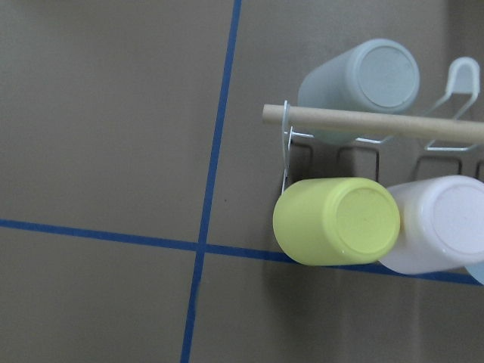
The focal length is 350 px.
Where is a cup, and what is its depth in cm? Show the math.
Location: (335, 221)
Edge pixels: (336, 178), (336, 265)
Span in pixels = 265 - 178 = 87 px
Real span ~ 6.0 cm
Depth = focal length * real span / span in pixels = 350 * 6.0 / 87 = 24.1 cm
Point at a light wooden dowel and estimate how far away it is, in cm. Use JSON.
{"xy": [316, 119], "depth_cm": 23.0}
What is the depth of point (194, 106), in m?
0.44
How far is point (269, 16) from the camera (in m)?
0.45
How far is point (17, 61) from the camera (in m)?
0.49
